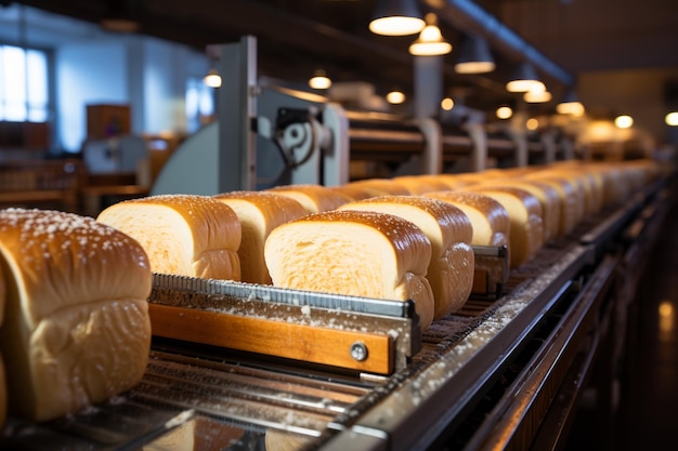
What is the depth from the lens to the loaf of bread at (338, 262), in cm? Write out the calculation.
Edge pixels: (265, 242), (433, 292)
Real size across the view ≈ 34.6 cm
Apparent size = √((433 − 265)² + (292 − 242)²) = 175 px
Focal length ≈ 630 px
Depth = focal length × real size / apparent size = 630 × 34.6 / 175 = 124.6 cm
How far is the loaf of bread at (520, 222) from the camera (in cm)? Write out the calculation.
Edge pixels: (480, 186), (522, 264)
Real size across the view ≈ 30.7 cm
Apparent size = √((522 − 480)² + (264 − 186)²) = 89 px
Depth = focal length × real size / apparent size = 630 × 30.7 / 89 = 217.3 cm
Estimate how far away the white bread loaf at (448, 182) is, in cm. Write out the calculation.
Edge pixels: (429, 175), (464, 180)
Real size across the view ≈ 15.7 cm
Apparent size = √((464 − 429)² + (180 − 175)²) = 35 px
Depth = focal length × real size / apparent size = 630 × 15.7 / 35 = 282.6 cm
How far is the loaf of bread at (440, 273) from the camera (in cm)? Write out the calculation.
Edge pixels: (357, 200), (456, 311)
Real size across the view ≈ 34.8 cm
Apparent size = √((456 − 357)² + (311 − 200)²) = 149 px
Depth = focal length × real size / apparent size = 630 × 34.8 / 149 = 147.1 cm
